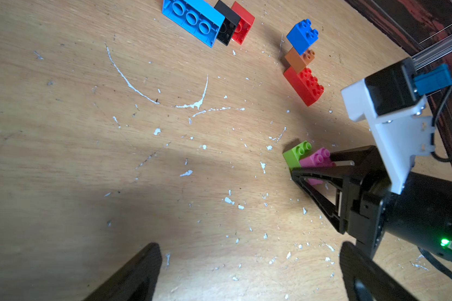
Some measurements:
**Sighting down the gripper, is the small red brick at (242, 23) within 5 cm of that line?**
No.

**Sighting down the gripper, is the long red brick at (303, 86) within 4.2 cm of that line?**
No.

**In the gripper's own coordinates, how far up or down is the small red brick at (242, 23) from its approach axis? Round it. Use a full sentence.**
The gripper's vertical error to the small red brick at (242, 23), expressed in its own frame, is 11 cm up.

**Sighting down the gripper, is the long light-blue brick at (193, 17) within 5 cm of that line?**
No.

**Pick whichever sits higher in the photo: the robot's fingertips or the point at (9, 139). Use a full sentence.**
In the photo, the point at (9, 139) appears higher than the robot's fingertips.

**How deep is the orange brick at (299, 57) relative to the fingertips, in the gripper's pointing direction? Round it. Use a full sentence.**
To be level with the orange brick at (299, 57), the gripper must still advance 22 cm.

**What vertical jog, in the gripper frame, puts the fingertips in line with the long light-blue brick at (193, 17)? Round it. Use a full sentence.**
In the gripper's own frame, the vertical correction needed to align with the long light-blue brick at (193, 17) is 12 cm up.

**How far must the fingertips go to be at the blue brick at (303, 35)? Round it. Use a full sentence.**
Measured from the fingertips, the blue brick at (303, 35) is 25 cm away.

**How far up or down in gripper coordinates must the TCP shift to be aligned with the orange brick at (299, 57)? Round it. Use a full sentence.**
For the arm to point straight at the orange brick at (299, 57), its up/down shift in the tool frame is 8 cm up.

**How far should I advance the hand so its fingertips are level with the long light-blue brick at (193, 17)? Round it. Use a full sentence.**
The gripper's remaining advance to be level with the long light-blue brick at (193, 17) is 19 cm.

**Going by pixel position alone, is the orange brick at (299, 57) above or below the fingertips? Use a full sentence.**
In the photo, the orange brick at (299, 57) is above the fingertips.

